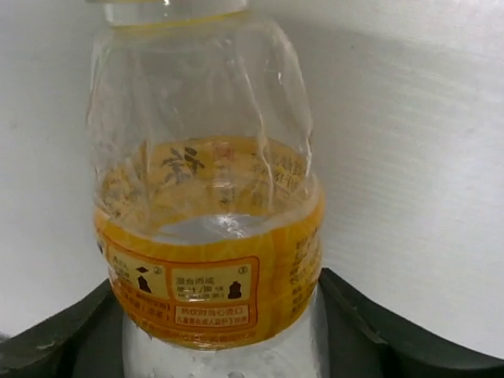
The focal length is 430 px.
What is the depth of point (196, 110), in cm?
10.5
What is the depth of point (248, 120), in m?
0.108
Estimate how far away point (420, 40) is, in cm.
12.0
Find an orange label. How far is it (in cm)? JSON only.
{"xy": [225, 293], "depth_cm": 10.0}
